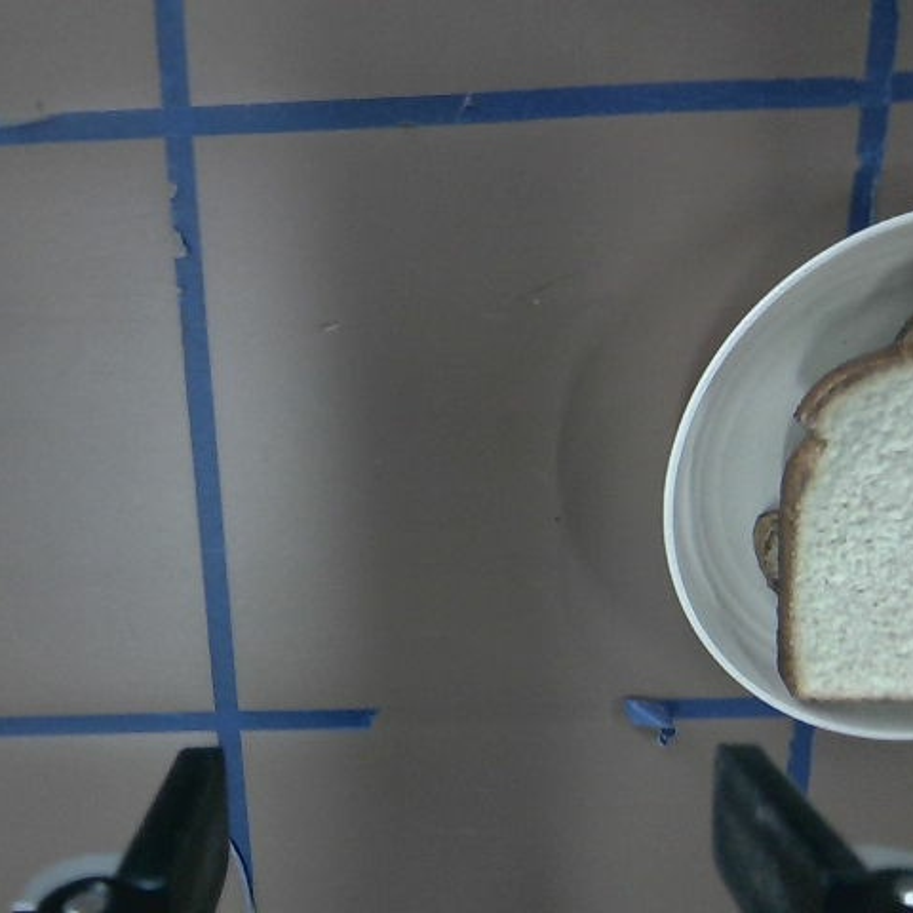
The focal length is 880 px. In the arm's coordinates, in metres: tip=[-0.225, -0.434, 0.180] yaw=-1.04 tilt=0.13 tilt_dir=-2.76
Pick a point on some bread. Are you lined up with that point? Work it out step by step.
Bread: at (891, 493)
Where the gripper would land: (438, 492)
Error right in the picture ≈ 0.152 m
Error up in the picture ≈ 0.007 m
Picture right, in the arm's axes = (cos(yaw), sin(yaw)) = (cos(-1.04), sin(-1.04)) = (0.506, -0.862)
Picture up, in the arm's axes = (-sin(yaw), cos(yaw)) = (0.862, 0.506)
Move = error right × picture right + error up × picture up = 0.152 × (0.506, -0.862) + 0.007 × (0.862, 0.506) = (0.083, -0.127) m
New position = tip + move = (-0.225, -0.434) + (0.083, -0.127) = (-0.142, -0.561) m
Distance to move = √(0.083² + (-0.127)²) = 0.152 m
Lined up (within 0.02 m)? 0.152 ≥ 0.02, so no
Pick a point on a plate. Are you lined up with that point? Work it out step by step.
Plate: at (839, 309)
Where the gripper would land: (438, 492)
Error right in the picture ≈ 0.145 m
Error up in the picture ≈ 0.067 m
Picture right, in the arm's axes = (cos(yaw), sin(yaw)) = (cos(-1.04), sin(-1.04)) = (0.506, -0.862)
Picture up, in the arm's axes = (-sin(yaw), cos(yaw)) = (0.862, 0.506)
Move = error right × picture right + error up × picture up = 0.145 × (0.506, -0.862) + 0.067 × (0.862, 0.506) = (0.131, -0.091) m
New position = tip + move = (-0.225, -0.434) + (0.131, -0.091) = (-0.094, -0.525) m
Distance to move = √(0.131² + (-0.091)²) = 0.160 m
Lined up (within 0.02 m)? 0.160 ≥ 0.02, so no
